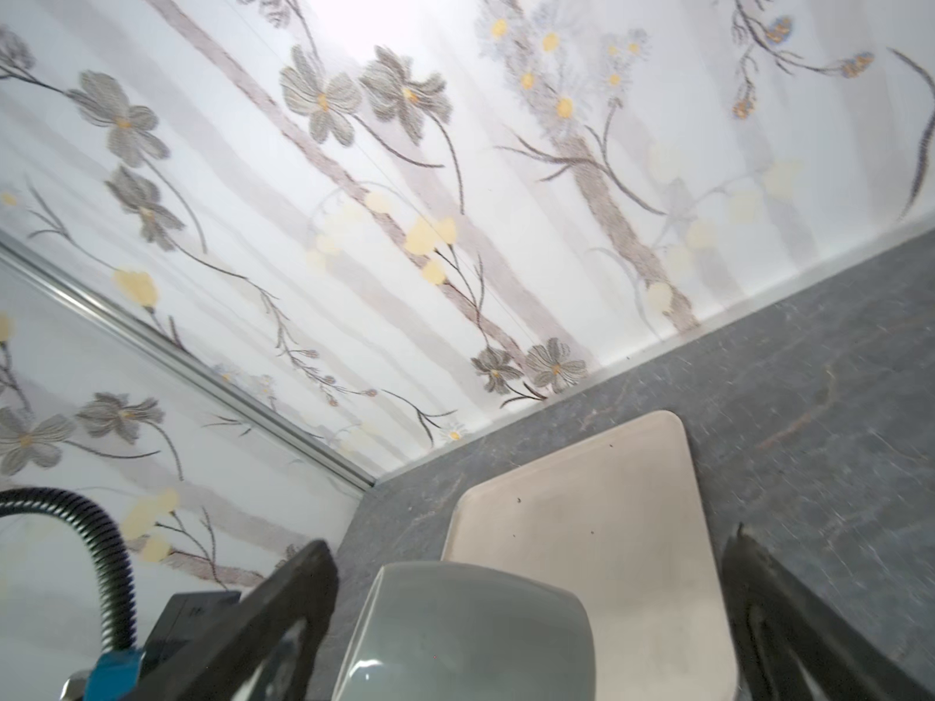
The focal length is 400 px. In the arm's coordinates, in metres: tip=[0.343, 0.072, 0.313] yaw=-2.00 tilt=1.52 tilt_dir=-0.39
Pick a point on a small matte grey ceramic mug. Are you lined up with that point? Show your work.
Small matte grey ceramic mug: pixel (463, 631)
Spot straight below the gripper: below the picture
Offset right in the picture ≈ -0.084 m
Offset up in the picture ≈ 0.031 m
Picture right, in the arm's axes = (cos(yaw), sin(yaw)) = (cos(-2.00), sin(-2.00)) = (-0.416, -0.909)
Picture up, in the arm's axes = (-sin(yaw), cos(yaw)) = (0.909, -0.416)
Move = offset right × picture right + offset up × picture up = -0.084 × (-0.416, -0.909) + 0.031 × (0.909, -0.416) = (0.063, 0.063) m
Goal = tip + move = (0.343, 0.072) + (0.063, 0.063) = (0.406, 0.135) m
Distance to move = √(0.063² + 0.063²) = 0.089 m
Lined up (within 0.02 m)? 0.089 ≥ 0.02, so no
